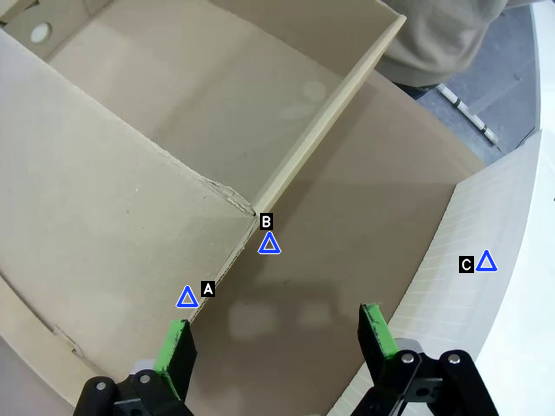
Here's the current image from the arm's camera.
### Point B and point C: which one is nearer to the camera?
Point C, I think.

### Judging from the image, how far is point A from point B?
About 116 mm.

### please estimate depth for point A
The camera is 165 mm from point A.

